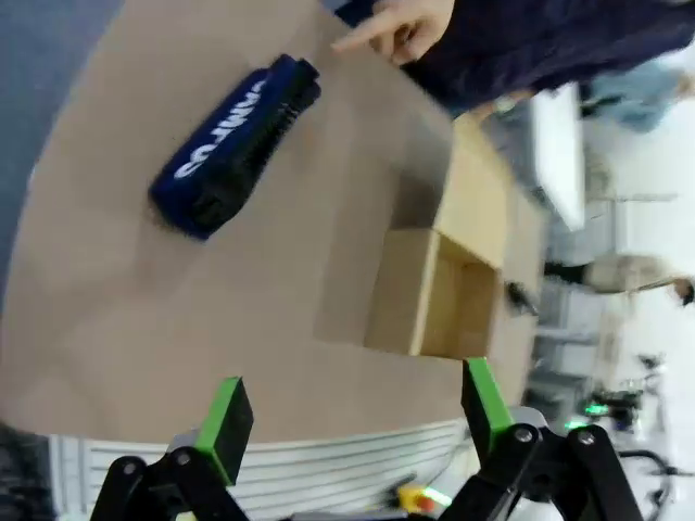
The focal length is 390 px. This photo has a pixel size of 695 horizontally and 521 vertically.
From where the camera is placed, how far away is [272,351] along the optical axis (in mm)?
464

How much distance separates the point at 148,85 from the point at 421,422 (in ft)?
2.256

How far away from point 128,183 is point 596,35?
72.7cm

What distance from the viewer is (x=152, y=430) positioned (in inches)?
14.08

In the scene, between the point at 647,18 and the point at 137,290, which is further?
the point at 647,18

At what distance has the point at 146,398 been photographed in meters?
0.354

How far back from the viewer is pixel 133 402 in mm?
344

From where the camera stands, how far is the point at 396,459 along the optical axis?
866mm

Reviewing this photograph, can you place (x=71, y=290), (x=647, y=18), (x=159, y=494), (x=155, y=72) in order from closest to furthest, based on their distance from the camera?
(x=159, y=494) < (x=71, y=290) < (x=155, y=72) < (x=647, y=18)

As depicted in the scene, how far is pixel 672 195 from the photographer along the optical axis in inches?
113.89

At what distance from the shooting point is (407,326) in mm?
543

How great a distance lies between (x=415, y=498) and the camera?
0.822 meters

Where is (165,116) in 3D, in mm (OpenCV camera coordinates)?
(-188, -154, 355)

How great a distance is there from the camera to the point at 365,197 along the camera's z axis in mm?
567

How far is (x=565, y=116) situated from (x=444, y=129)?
1.067 metres

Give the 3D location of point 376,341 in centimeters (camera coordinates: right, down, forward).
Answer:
(4.0, 11.1, 57.7)

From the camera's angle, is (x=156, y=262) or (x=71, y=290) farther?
(x=156, y=262)

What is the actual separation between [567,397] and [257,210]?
250.7cm

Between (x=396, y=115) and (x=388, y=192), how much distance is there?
5.30 inches

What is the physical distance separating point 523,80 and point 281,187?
50.6cm

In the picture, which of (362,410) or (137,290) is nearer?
(137,290)

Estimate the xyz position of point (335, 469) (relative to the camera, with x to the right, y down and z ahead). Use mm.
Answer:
(-29, 411, 729)

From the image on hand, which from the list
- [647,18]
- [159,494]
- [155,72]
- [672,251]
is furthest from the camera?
[672,251]
